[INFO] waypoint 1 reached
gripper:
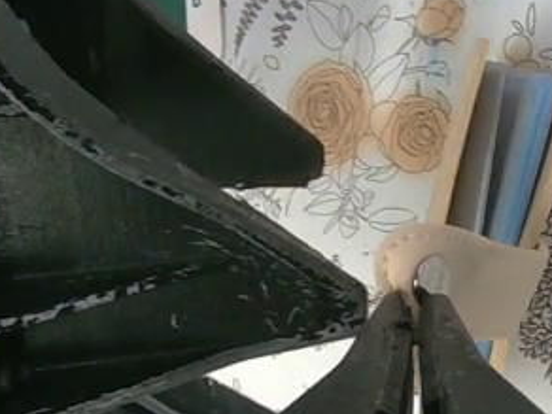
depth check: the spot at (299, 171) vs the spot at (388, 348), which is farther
I'd go with the spot at (299, 171).
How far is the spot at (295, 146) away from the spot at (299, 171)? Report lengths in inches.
Approximately 0.3 inches.
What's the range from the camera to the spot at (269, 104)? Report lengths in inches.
9.6 inches or so.
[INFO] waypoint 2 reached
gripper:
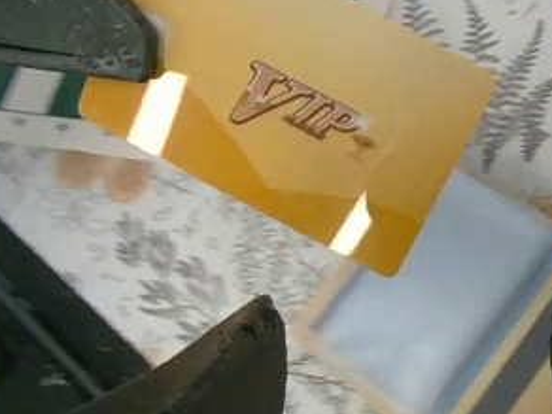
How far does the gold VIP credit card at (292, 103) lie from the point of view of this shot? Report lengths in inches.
Its depth is about 7.2 inches.
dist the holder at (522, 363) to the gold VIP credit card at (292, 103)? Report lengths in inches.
About 6.5 inches.
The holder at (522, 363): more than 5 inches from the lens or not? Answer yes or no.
Yes.
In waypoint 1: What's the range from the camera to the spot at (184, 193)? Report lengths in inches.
Around 6.1 inches.
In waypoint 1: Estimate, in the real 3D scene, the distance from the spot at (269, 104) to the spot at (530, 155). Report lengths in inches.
Estimated: 3.0 inches.
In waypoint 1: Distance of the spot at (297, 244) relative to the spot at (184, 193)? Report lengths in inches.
Somewhere around 1.1 inches.
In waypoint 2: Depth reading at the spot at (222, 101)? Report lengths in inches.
Close to 7.4 inches.
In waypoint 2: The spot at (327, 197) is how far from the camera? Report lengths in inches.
It's 7.3 inches away.
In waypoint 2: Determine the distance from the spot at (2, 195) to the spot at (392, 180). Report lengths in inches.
Roughly 14.3 inches in a straight line.
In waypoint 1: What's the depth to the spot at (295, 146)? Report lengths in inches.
It's about 9.7 inches away.
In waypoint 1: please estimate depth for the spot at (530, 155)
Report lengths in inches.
Maybe 8.9 inches.
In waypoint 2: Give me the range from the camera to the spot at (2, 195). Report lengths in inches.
19.6 inches, roughly.
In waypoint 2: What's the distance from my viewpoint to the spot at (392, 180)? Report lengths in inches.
Its depth is about 7.0 inches.
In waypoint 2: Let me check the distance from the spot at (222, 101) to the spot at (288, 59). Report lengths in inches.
Close to 0.7 inches.
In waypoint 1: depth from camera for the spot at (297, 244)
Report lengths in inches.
Around 6.6 inches.
